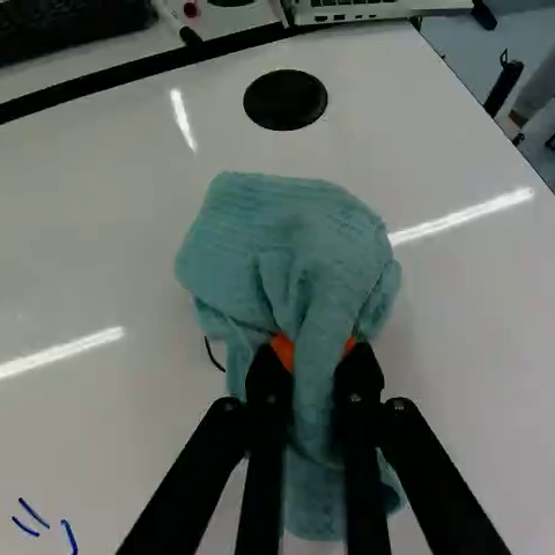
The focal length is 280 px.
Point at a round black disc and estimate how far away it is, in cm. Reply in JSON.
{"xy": [286, 98], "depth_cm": 29.5}
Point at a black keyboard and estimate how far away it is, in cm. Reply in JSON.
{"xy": [12, 31], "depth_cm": 29.4}
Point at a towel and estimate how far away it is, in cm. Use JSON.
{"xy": [286, 254], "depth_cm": 14.9}
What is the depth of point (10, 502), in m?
0.177
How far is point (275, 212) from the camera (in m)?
0.162
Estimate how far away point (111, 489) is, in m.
0.181
